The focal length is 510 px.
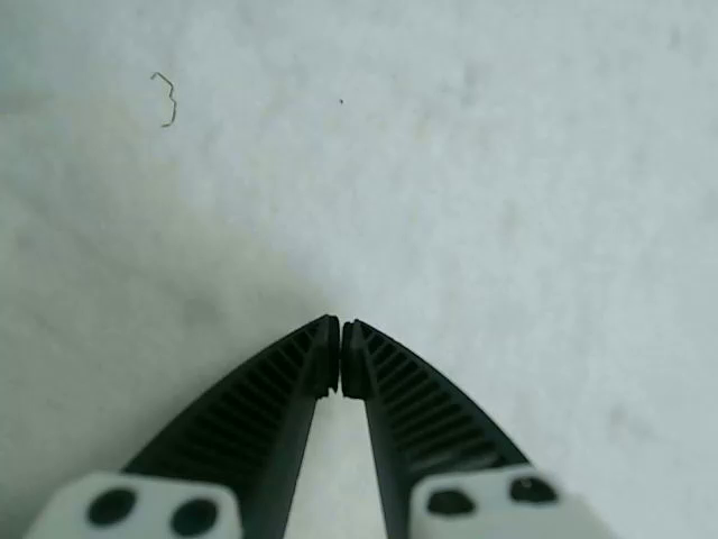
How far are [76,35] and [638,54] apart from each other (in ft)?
0.516

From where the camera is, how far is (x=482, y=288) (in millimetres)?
141

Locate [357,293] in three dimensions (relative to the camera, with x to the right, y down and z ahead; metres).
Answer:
(0.001, 0.009, 0.137)

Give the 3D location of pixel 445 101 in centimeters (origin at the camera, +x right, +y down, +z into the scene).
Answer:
(2.6, -4.5, 14.3)

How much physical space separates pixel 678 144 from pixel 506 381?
0.087m

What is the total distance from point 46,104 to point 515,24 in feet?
0.423

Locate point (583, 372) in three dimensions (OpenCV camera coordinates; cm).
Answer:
(6.5, 3.1, 14.4)

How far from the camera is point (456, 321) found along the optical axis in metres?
0.140

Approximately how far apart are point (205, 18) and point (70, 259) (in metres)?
0.072

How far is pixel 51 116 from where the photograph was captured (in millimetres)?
130

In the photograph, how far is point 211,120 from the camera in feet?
0.443

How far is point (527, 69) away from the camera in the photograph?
14.7 cm

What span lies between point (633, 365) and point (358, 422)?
80 millimetres

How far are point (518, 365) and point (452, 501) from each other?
2.99 inches

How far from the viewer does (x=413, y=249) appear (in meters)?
0.140

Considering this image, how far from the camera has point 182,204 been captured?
13.3cm

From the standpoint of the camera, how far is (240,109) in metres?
0.136

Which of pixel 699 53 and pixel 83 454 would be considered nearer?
pixel 83 454

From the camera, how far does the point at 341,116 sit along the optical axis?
0.456 ft
